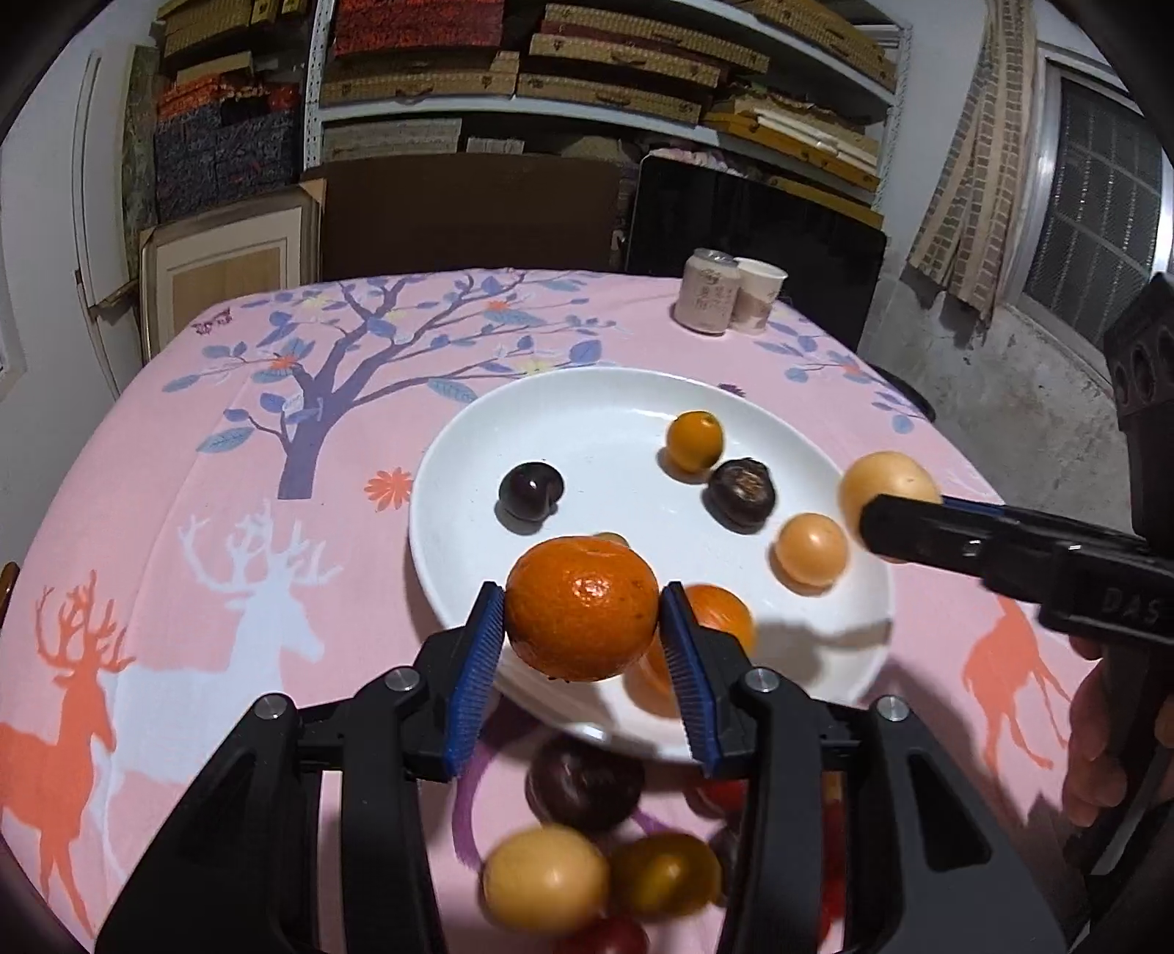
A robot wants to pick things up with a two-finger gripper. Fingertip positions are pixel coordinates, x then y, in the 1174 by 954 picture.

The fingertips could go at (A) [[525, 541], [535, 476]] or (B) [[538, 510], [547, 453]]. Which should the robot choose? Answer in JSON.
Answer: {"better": "A", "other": "finger_hits_object"}

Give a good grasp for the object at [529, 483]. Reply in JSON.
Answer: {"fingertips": [[488, 542], [569, 473]]}

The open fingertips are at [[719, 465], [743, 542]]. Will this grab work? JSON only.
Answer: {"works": true}

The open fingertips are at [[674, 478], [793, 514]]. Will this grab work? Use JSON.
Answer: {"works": true}

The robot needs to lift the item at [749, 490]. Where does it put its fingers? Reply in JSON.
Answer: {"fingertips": [[677, 509], [792, 498]]}

